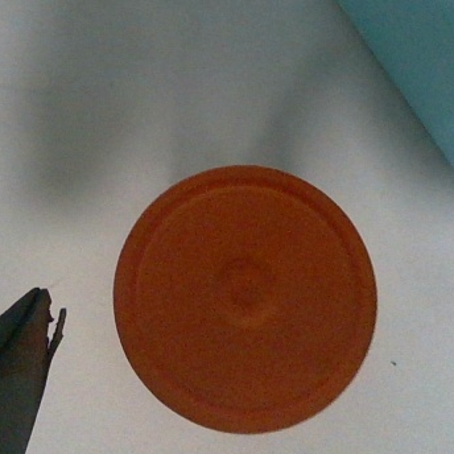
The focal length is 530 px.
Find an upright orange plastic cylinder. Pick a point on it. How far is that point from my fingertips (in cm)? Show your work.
Where the fingertips would meet: at (241, 293), depth ≈ 10.0 cm
Upright orange plastic cylinder: at (246, 298), depth ≈ 9.3 cm
Forward = object depth - fingertip depth = 9.3 - 10.0 = -0.7 cm
Right of the fingertips ≈ 0.0 cm
Down from the fingertips ≈ -0.1 cm
Straight-line distance = sqrt(forward^2 + right^2 + down^2) = sqrt((-0.7)^2 + 0.0^2 + (-0.1)^2) = 0.7 cm
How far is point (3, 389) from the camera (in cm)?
8.0
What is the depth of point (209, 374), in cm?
9.1
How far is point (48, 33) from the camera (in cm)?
19.1
